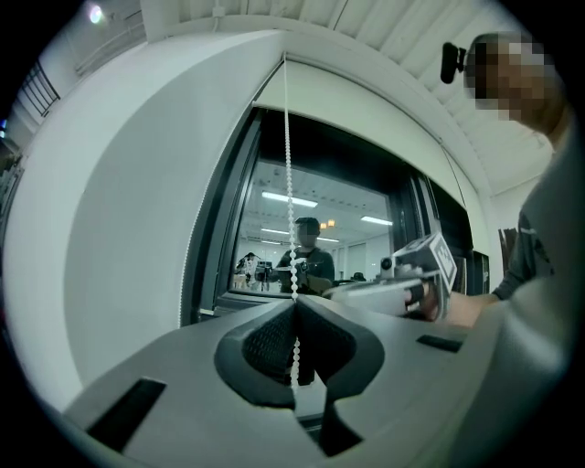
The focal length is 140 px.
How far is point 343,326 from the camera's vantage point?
0.06m

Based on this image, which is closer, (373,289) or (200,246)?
(373,289)

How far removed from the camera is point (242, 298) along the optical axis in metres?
0.34

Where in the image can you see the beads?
(289, 182)

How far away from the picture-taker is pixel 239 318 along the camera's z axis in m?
0.07

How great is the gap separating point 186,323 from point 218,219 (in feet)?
0.82

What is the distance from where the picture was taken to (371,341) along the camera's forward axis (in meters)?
0.04

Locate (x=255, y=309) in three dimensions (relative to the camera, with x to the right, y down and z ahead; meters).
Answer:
(-0.024, 0.051, 0.082)

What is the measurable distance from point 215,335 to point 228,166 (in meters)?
0.39

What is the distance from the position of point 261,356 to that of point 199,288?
11.38 inches

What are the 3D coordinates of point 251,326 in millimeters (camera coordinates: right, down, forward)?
(-21, 48, 61)

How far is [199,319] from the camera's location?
10.29 inches

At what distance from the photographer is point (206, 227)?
0.28 m

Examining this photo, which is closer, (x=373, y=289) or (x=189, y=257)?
(x=373, y=289)

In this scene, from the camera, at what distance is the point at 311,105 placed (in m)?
0.41

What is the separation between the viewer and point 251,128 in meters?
0.40

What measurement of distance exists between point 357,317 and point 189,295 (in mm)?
321

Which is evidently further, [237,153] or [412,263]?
[237,153]
